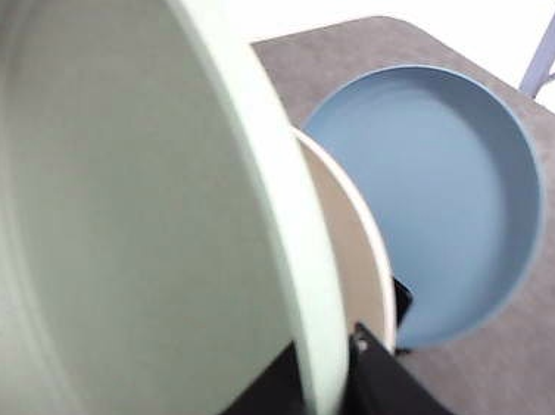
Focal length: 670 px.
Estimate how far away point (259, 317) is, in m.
0.15
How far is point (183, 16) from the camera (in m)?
0.10
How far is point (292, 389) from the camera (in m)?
0.10
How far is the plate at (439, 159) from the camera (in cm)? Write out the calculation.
True size: about 19.3 cm
Edge pixels: (388, 69), (494, 312)
Apparent size = sqrt((494 - 388)^2 + (312 - 69)^2) = 265 px
Depth = focal length * true size / apparent size = 670 * 19.3 / 265 = 48.8 cm
